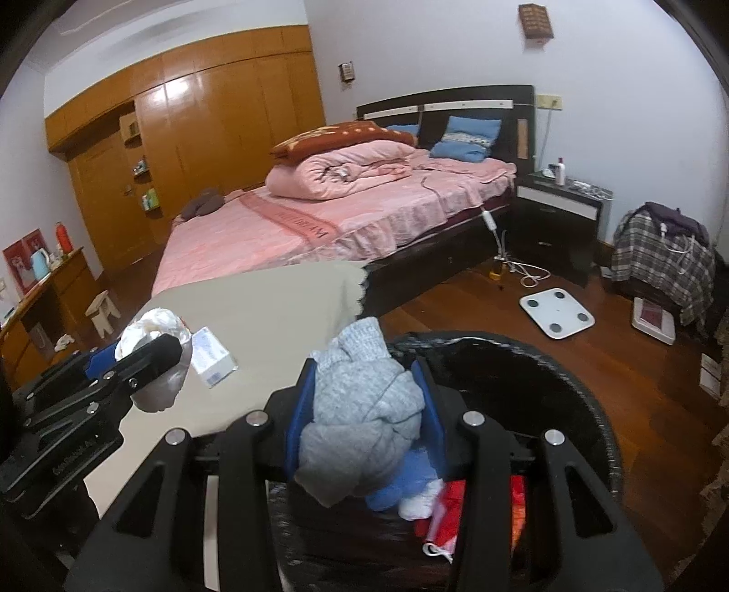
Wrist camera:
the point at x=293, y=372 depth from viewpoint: 35.1 cm
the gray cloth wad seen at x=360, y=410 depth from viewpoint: 8.3 cm
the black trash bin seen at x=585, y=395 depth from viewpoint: 21.7 cm
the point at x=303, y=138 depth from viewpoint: 110.4 cm
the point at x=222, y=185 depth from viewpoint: 281.5 cm
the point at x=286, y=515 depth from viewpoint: 16.8 cm
